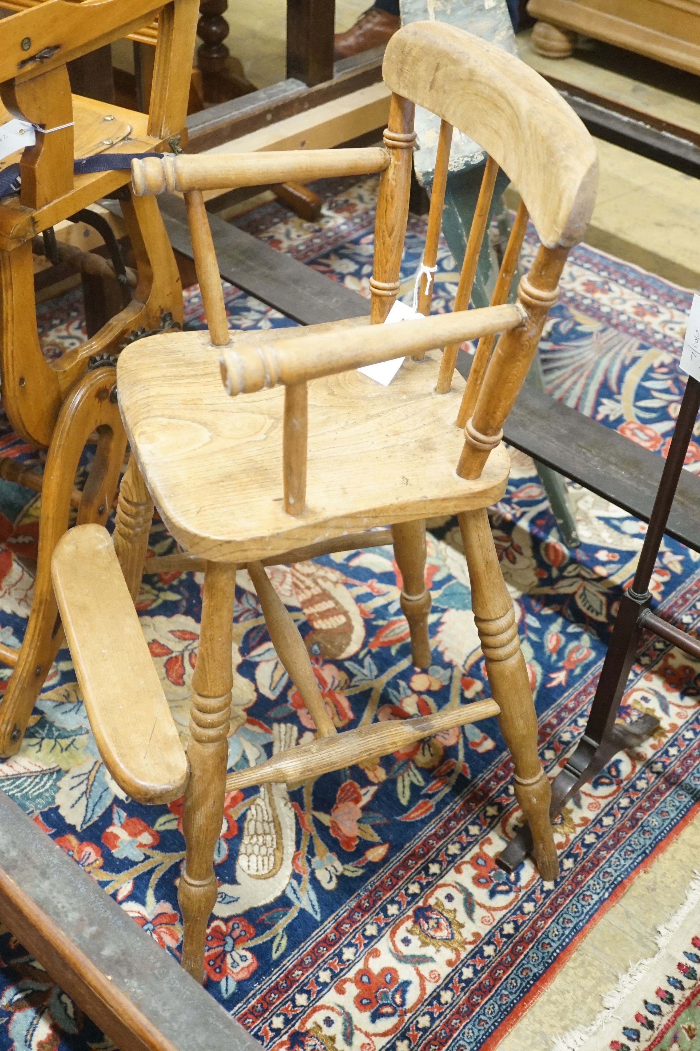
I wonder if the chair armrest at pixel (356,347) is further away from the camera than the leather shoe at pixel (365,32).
no

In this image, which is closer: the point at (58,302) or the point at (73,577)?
The point at (73,577) is in front.

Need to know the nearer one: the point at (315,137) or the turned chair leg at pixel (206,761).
The turned chair leg at pixel (206,761) is closest.

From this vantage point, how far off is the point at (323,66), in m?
Depth: 2.82 m.

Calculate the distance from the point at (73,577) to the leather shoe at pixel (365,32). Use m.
That's roughly 1.84 m.

